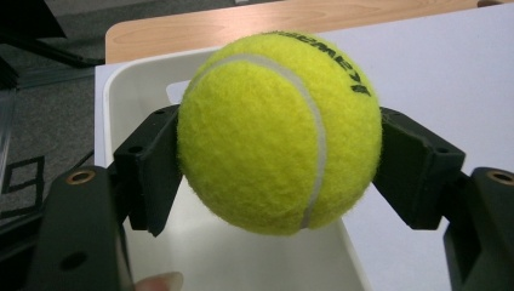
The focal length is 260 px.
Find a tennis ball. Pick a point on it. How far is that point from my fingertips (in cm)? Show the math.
Where the fingertips would meet: pixel (268, 134), depth ≈ 10.8 cm
Tennis ball: pixel (279, 130), depth ≈ 7.2 cm
Forward = object depth − fingertip depth = 7.2 − 10.8 = -3.6 cm
Right of the fingertips ≈ 0.1 cm
Down from the fingertips ≈ 0.0 cm
Distance = √(forward² + right² + down²) = √((-3.6)² + 0.1² + 0.0²) = 3.6 cm
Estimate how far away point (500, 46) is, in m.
0.322
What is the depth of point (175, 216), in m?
0.203
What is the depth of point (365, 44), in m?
0.313
